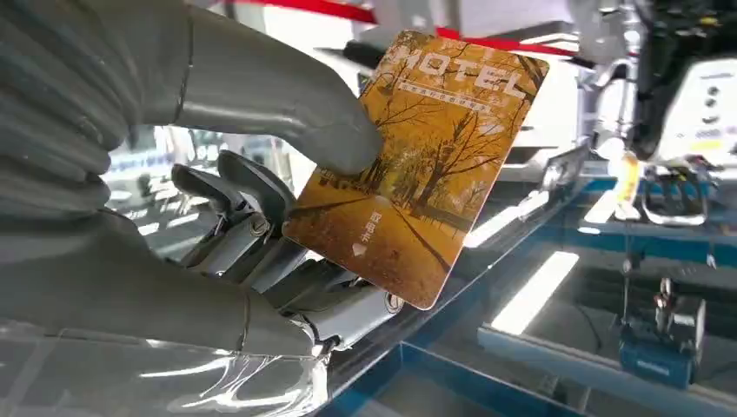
The point at (681,49) has a depth from the camera of 4.6 ft.
The estimated distance from the point at (355,57) to the point at (681,49) is 4.2 ft.
The camera sees the point at (355,57) at a depth of 3.4 ft.
The distance between the lens and the point at (697,180) is 5.0 ft.
